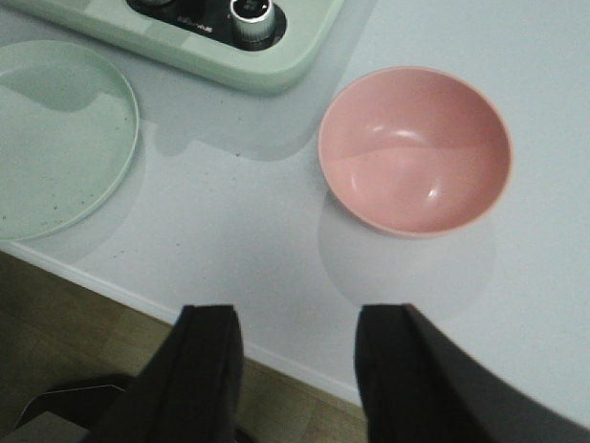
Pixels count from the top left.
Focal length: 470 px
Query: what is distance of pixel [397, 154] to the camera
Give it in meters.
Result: 0.373
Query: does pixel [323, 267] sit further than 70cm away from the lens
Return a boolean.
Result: false
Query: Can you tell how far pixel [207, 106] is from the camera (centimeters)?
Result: 40.8
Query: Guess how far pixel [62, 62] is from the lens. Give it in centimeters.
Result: 41.4
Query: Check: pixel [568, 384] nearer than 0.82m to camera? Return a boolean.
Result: true
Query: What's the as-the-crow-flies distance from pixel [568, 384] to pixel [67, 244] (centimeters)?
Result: 37.8
